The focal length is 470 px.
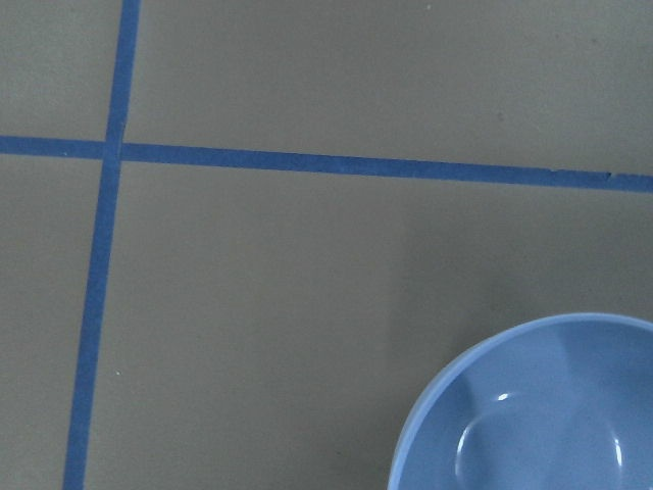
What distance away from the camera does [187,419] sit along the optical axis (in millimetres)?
237

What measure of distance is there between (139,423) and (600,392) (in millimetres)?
226

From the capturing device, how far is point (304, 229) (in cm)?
24.8

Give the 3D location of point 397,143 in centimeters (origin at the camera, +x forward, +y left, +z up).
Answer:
(25.4, -3.8, 5.6)

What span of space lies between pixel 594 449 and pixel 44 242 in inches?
11.59

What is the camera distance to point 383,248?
248 mm

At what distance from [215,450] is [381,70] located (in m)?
0.22

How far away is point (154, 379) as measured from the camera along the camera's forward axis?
0.24 metres

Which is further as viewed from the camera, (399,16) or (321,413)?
(399,16)

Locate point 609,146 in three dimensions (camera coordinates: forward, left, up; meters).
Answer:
(0.257, -0.154, 0.055)

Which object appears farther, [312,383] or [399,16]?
[399,16]

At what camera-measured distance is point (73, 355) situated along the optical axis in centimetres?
23.9

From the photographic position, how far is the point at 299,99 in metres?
0.26

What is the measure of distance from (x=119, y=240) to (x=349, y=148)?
0.425 feet

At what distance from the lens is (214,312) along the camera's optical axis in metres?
0.24

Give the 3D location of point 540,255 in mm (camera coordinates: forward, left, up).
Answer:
(249, -113, -5)

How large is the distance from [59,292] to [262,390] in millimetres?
116

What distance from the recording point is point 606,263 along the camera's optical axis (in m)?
0.25

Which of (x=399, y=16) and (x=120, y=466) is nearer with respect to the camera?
(x=120, y=466)

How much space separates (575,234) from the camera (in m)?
0.25

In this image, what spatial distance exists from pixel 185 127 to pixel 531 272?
0.651ft
